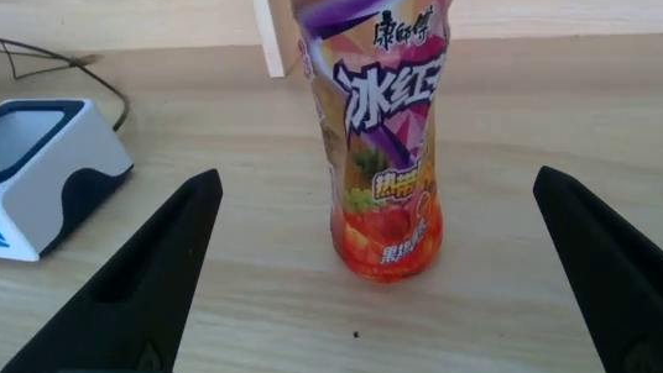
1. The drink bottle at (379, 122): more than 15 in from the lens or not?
no
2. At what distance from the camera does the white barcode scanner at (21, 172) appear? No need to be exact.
10 in
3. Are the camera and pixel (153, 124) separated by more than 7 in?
yes
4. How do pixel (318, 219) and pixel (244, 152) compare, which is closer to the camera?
pixel (318, 219)
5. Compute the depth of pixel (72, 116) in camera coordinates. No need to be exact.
11 in
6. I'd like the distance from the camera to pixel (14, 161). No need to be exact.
10 in
